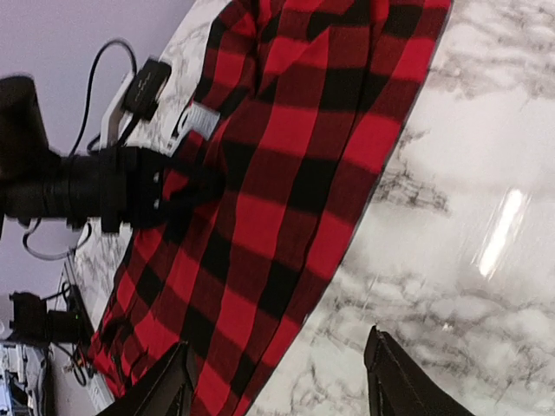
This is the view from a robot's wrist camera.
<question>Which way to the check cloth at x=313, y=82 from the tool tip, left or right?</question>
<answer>right</answer>
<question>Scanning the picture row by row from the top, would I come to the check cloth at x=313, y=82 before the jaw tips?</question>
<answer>yes</answer>
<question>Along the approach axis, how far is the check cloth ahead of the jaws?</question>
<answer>about 7.0 inches</answer>
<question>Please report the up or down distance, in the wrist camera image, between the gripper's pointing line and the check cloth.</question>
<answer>up 3.1 inches</answer>
